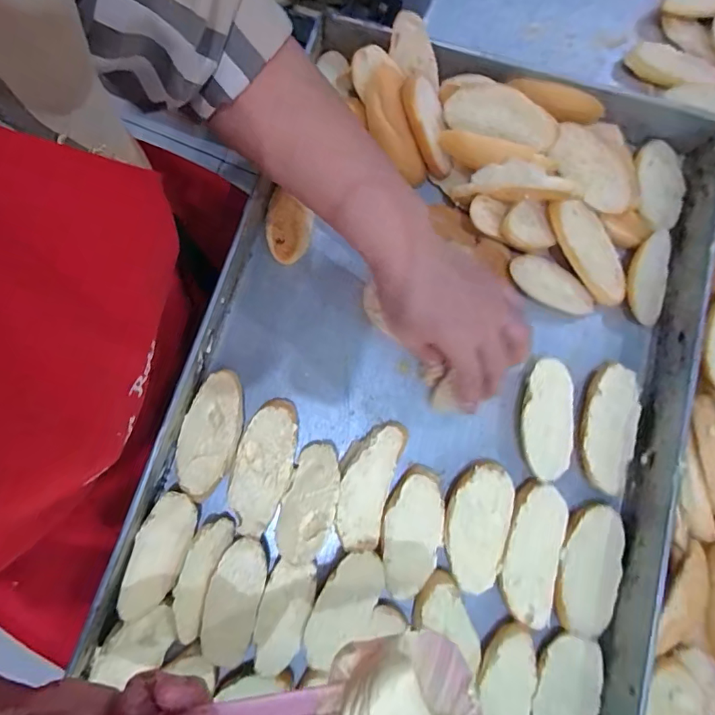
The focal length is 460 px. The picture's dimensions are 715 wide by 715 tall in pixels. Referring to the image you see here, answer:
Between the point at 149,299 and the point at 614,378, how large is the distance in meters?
0.36

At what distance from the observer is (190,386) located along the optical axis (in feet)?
1.16

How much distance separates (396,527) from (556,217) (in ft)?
0.90

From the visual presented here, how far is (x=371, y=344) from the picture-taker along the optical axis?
0.40m

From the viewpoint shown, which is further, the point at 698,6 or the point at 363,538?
the point at 698,6

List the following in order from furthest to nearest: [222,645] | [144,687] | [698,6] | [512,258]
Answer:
[698,6]
[512,258]
[222,645]
[144,687]

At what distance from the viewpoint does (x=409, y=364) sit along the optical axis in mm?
395

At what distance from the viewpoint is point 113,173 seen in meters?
0.19

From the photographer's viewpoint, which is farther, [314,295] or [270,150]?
[314,295]

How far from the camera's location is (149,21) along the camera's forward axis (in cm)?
19.7

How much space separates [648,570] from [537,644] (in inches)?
3.73

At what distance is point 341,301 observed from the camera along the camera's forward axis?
399 millimetres

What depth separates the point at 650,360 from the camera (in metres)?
0.42

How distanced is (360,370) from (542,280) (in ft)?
0.55

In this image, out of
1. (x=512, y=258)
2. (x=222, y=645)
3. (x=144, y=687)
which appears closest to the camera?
(x=144, y=687)

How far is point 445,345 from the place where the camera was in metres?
0.33

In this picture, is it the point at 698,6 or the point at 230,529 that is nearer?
the point at 230,529

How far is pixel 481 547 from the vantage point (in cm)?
37.2

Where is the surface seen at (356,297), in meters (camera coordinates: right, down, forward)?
(-0.004, -0.054, 0.399)

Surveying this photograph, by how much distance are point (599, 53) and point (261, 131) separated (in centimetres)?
38.6

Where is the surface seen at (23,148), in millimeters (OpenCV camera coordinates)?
(-122, -76, 149)

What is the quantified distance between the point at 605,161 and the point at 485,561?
32.4 cm

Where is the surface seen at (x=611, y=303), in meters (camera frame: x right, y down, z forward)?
(0.210, -0.050, 0.411)
